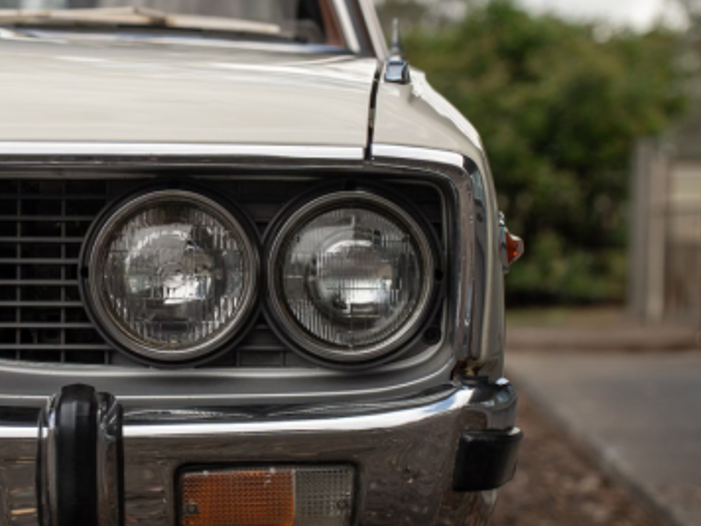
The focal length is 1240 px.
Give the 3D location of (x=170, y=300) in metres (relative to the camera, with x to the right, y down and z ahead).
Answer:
(-0.24, 0.05, 1.62)

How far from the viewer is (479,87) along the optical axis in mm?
17943

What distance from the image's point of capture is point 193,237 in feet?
5.34

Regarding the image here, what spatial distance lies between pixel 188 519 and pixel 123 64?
0.67m

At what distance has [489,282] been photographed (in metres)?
1.67

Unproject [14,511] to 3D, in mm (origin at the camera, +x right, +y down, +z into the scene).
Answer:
(-403, 299, 1463)

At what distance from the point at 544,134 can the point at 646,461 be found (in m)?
12.6

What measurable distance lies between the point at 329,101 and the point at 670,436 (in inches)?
173

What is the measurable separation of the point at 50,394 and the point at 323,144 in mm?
480

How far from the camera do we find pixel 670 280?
547 inches

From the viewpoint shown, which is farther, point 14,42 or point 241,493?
point 14,42

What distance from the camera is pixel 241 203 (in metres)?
1.65

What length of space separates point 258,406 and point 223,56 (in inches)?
25.1

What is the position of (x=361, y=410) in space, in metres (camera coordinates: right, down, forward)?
(0.01, 0.19, 1.58)

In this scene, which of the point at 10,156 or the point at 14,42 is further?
the point at 14,42

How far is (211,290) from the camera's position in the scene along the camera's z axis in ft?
5.34

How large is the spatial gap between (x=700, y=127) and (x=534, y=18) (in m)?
45.1

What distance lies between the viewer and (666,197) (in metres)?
14.5

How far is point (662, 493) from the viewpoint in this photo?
4.52 metres

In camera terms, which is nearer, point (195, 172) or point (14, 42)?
point (195, 172)

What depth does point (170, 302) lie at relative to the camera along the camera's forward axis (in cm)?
162
